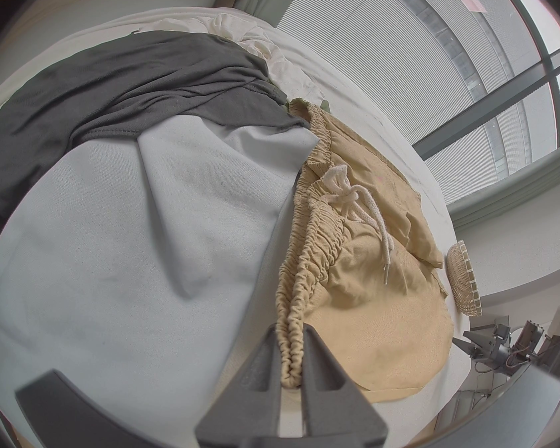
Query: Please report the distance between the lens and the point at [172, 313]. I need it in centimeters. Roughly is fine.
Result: 8 centimeters
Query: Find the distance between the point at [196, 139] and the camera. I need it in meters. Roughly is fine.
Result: 0.11 meters
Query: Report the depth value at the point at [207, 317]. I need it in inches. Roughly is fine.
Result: 4 inches
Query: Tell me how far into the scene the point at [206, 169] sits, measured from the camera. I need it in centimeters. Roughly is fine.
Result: 11 centimeters
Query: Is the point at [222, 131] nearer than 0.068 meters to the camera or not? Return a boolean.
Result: false
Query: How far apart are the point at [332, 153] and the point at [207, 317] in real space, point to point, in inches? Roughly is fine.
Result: 8 inches
